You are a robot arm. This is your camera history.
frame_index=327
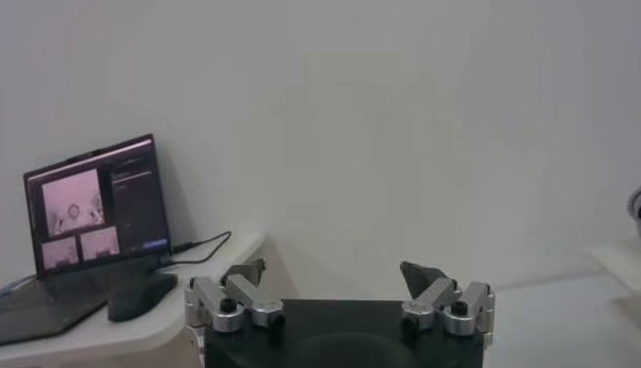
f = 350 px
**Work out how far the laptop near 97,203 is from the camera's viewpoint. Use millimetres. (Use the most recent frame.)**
758

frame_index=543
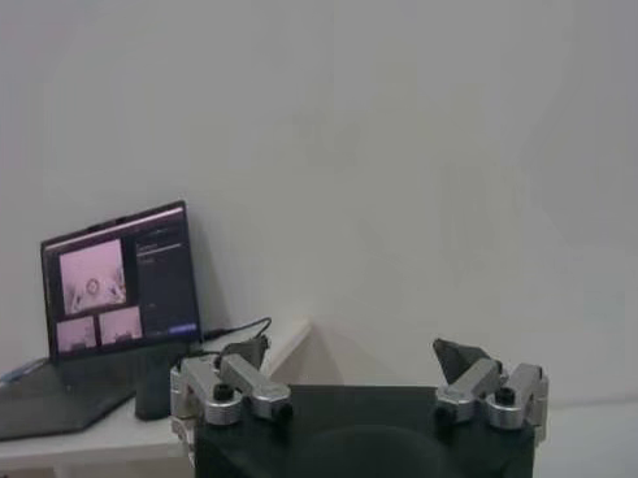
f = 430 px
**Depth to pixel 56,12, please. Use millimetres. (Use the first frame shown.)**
744

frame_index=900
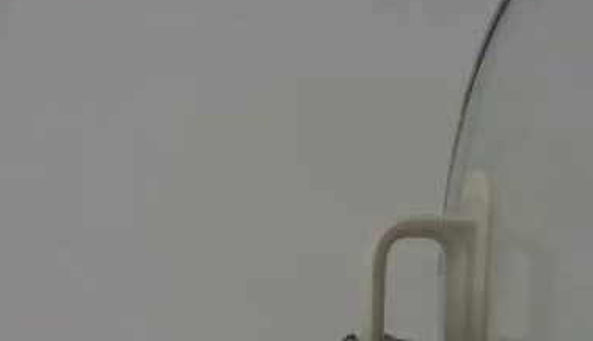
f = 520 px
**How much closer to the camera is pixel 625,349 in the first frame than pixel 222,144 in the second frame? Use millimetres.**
317

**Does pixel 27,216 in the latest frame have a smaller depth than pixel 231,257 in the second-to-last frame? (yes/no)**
Yes

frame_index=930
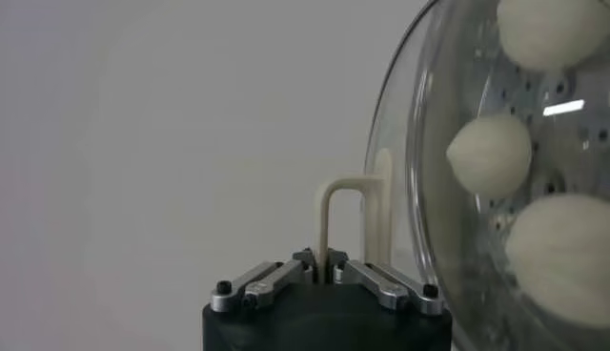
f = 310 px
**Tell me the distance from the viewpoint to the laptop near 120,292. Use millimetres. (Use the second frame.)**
818

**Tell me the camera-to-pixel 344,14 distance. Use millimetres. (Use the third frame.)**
579

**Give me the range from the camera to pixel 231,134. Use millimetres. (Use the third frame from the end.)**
753

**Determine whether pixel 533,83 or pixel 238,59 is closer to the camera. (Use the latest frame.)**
pixel 533,83

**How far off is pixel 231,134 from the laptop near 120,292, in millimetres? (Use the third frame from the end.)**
367

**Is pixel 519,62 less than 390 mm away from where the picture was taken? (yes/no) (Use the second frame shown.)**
No

